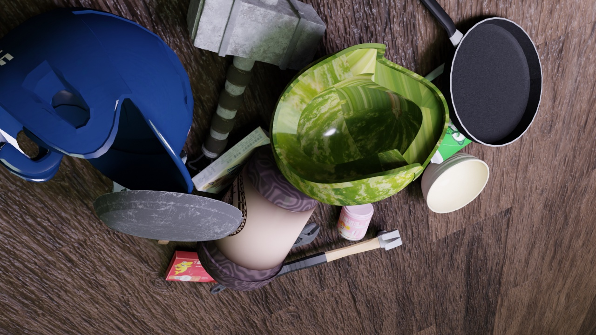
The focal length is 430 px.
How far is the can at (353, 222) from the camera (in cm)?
94.0
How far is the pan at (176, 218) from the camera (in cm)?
68.1
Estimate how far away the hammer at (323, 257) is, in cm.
97.7
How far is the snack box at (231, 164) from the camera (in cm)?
74.1
